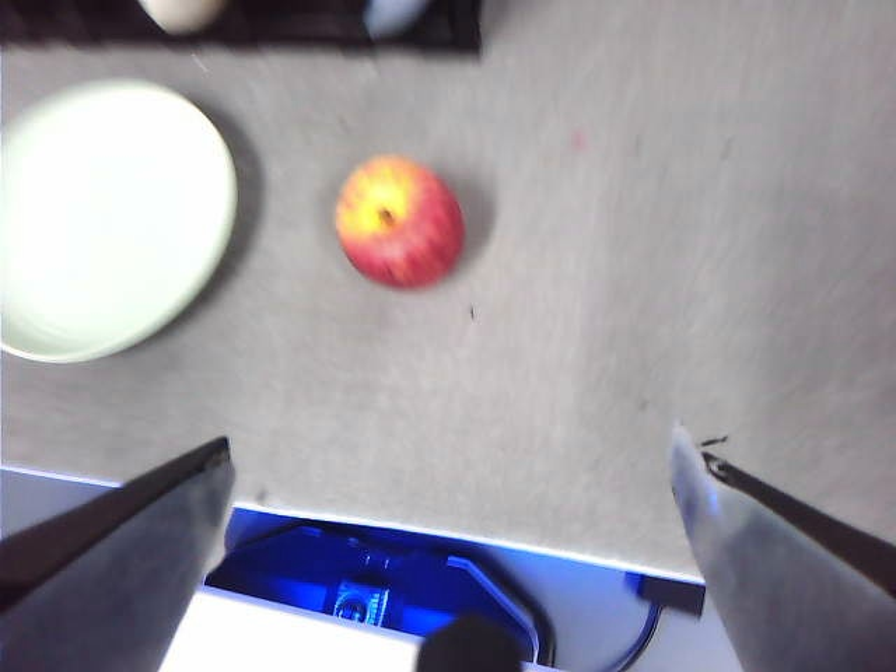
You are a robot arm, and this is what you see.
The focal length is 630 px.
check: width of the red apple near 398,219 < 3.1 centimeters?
no
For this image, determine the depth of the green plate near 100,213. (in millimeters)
The camera is 438 millimeters from the green plate near 100,213.
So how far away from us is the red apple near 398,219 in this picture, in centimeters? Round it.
The camera is 34 centimeters from the red apple near 398,219.
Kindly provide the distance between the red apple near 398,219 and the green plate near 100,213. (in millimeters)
About 238 millimeters.
